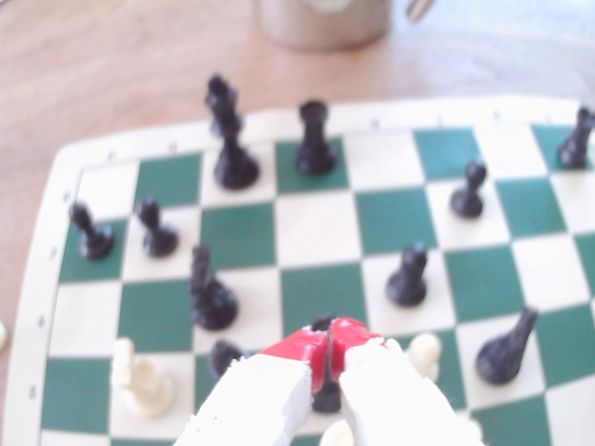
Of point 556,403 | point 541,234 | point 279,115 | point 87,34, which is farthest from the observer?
point 87,34

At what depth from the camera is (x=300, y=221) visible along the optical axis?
236 millimetres

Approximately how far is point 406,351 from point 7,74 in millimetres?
364

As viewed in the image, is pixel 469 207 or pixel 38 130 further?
pixel 38 130

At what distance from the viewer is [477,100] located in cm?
26.6

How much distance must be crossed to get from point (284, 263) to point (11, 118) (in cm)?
23.4

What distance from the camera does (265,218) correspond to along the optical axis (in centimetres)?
23.9

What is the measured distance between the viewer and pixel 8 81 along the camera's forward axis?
0.34 meters

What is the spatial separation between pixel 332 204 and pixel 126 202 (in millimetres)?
105

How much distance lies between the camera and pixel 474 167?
0.22m

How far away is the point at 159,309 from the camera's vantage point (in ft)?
0.72

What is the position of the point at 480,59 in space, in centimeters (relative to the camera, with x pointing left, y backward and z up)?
(-11.4, -28.4, 10.3)

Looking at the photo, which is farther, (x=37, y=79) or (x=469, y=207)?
(x=37, y=79)

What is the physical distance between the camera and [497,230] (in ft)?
0.74

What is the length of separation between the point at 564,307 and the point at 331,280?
0.363ft

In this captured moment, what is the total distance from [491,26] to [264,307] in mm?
251

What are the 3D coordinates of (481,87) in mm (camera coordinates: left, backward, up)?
(-108, -272, 80)

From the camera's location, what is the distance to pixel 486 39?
295 millimetres

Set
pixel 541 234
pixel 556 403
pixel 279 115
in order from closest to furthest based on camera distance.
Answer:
pixel 556 403 < pixel 541 234 < pixel 279 115

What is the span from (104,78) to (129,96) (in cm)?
3.6

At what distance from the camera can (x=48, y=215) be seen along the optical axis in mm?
253

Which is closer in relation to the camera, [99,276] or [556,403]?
[556,403]

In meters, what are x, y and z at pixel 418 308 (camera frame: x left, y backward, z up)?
(-0.051, -0.208, -0.036)
